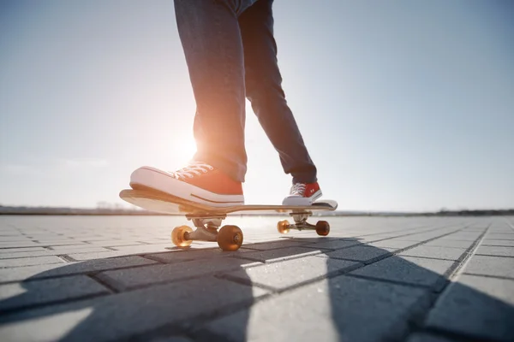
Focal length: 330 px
Q1. Give your best guess for how wide the canvas shoe upper located at (192, 184) is. Report lengths in cm. Round it. Say it as you would aloud.
A1. Eight centimetres

Q2. Let me know the depth of the skateboard located at (217, 215). Report lengths in cm. Round it. Say it as you would aloud.
A2. Seventy-six centimetres

Q3. Find the distance between the skateboard deck located at (204, 209) and the skateboard located at (217, 215). Report lengths in cm. Round it. Say it as you would aloud.
A3. Six centimetres

